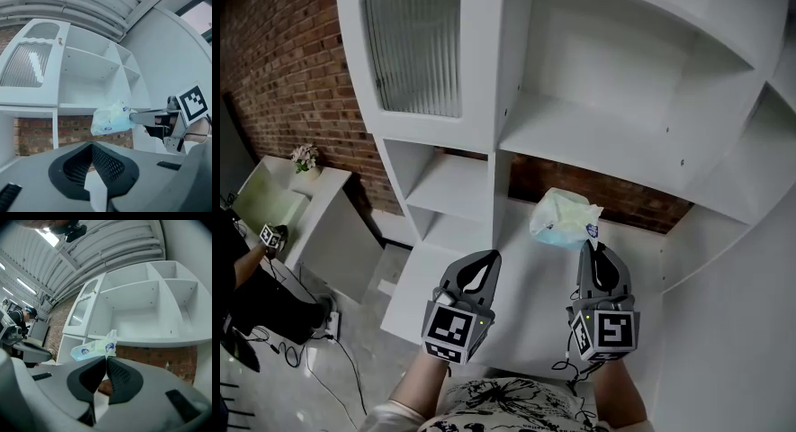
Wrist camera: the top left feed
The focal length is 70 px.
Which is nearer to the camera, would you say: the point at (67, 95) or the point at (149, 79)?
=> point at (67, 95)
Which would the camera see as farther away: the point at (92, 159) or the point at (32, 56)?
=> point at (32, 56)
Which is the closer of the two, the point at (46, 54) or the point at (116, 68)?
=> point at (46, 54)
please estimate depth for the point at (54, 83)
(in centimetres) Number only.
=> 21.2
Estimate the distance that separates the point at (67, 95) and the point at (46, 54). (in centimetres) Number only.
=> 29.3
